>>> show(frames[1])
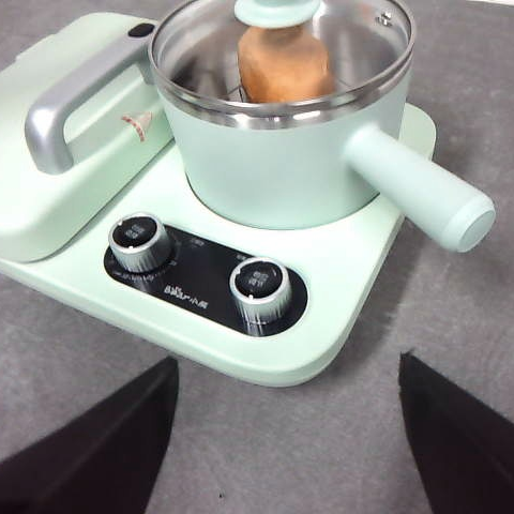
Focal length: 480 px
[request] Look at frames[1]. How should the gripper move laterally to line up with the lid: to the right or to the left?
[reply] right
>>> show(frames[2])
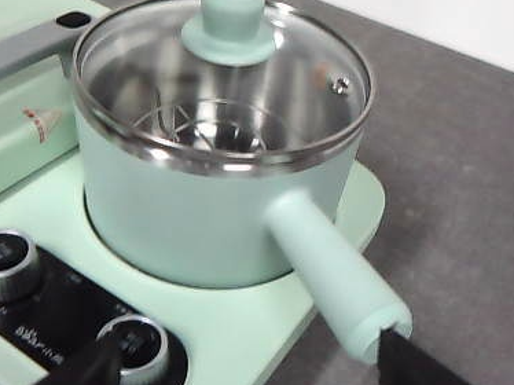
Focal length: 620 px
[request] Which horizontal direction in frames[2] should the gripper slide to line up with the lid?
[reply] left
